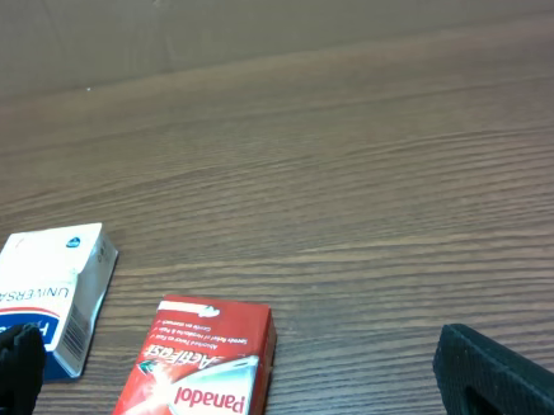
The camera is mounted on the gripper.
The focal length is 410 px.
**Which side would I find the red Panadol box near (200,366) on relative to my fingers, left or right? Reply in plain English.**
From the hand's current position, the red Panadol box near (200,366) is to the left.

**Which way should the end effector shift to line up with the white-blue box near (33,301), left or right? Reply in plain English.**
The white-blue box near (33,301) is positioned to the gripper's left.

**Would moving the gripper 0.06 m in its pointing direction leave it still before the white-blue box near (33,301)?**
Yes

**For this image, determine the depth of the red Panadol box near (200,366). In metres, please. Round it. Reply in plain English.**
Measured from the camera, the red Panadol box near (200,366) is 0.21 m away.

**Using the camera on my hand, how far up or down is the red Panadol box near (200,366) from where I point in metres? Round it. Reply in plain English.**
In the wrist camera image, the vertical offset of the red Panadol box near (200,366) from the gripper's pointing line is 0.10 m down.

